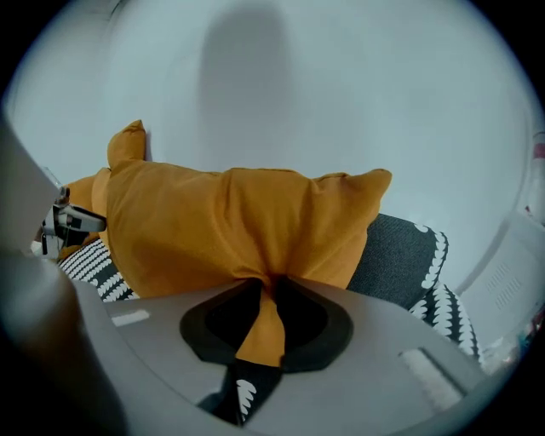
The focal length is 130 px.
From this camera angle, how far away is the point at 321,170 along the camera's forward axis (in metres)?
0.253

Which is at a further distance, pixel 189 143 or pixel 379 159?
pixel 189 143

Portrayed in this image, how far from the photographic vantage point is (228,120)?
0.260 m

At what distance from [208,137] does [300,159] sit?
251 millimetres

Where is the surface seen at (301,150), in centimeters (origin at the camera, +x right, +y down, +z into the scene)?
(6.5, -13.7, 24.7)

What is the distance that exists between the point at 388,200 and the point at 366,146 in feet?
0.428

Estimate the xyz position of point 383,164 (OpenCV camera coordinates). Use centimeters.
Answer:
(23.3, -10.5, 20.4)

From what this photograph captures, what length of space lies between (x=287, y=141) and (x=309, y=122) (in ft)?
0.200

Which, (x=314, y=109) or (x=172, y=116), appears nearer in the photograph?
(x=314, y=109)

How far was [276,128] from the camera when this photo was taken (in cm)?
24.3

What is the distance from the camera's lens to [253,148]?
27.5 cm

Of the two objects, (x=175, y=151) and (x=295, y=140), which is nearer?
(x=295, y=140)

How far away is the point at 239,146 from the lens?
28.1 cm

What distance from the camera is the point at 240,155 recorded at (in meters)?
0.290

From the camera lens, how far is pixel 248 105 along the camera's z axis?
0.235 metres

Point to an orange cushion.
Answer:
(231, 222)

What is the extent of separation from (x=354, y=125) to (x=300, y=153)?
0.415 ft

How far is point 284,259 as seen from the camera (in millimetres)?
105
